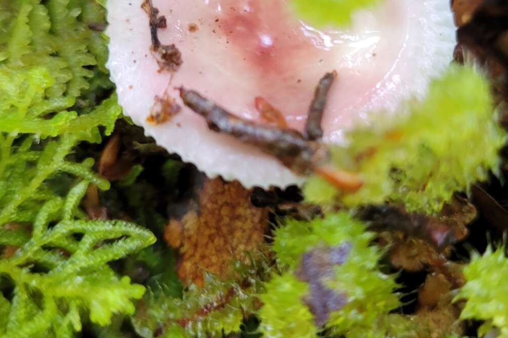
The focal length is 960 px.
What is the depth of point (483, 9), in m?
0.108
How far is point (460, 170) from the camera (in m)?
0.089
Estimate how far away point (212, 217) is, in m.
0.103
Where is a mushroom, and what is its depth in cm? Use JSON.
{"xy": [261, 32], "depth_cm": 10.3}
